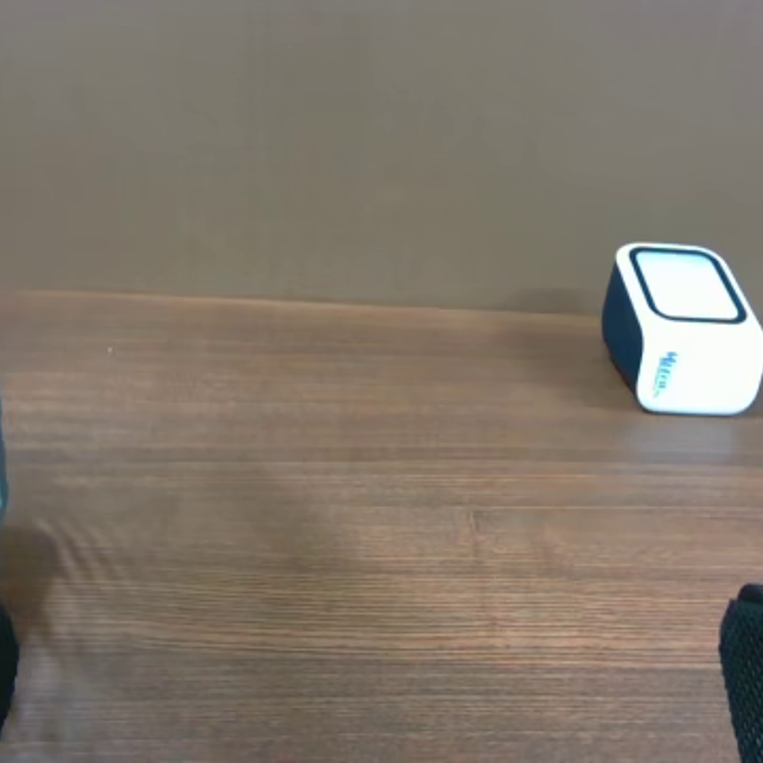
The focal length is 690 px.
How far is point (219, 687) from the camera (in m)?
0.281
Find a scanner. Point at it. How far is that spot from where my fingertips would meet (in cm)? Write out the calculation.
Where the fingertips would meet: at (365, 627), depth ≈ 9.5 cm
Scanner: at (685, 329), depth ≈ 47.1 cm
Ahead = object depth - fingertip depth = 47.1 - 9.5 = 37.6 cm
Right of the fingertips ≈ 21.6 cm
Down from the fingertips ≈ -7.1 cm
Total distance = √(ahead² + right² + down²) = √(37.6² + 21.6² + (-7.1)²) = 43.9 cm
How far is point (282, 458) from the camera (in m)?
0.420
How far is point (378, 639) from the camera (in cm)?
30.7
